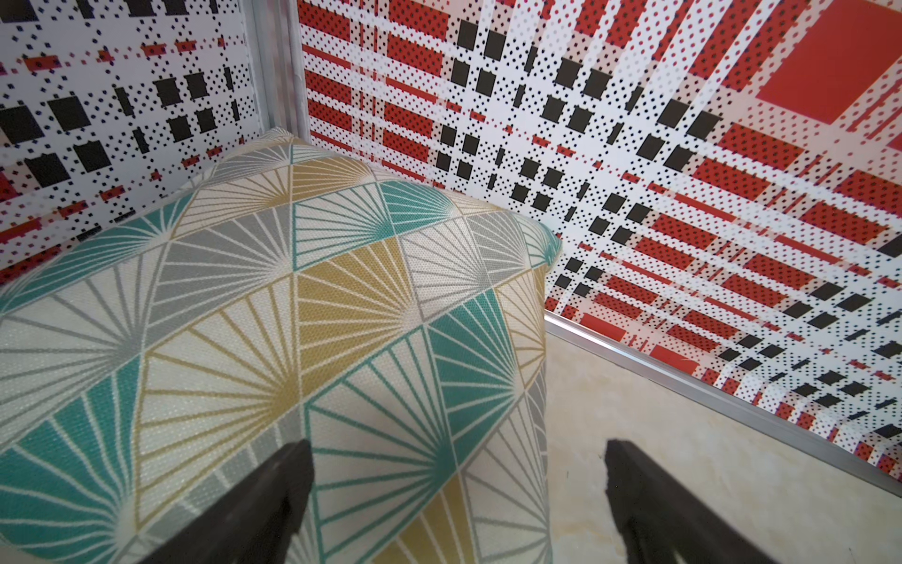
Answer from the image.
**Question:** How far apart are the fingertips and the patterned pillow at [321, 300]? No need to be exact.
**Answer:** 12 centimetres in a straight line.

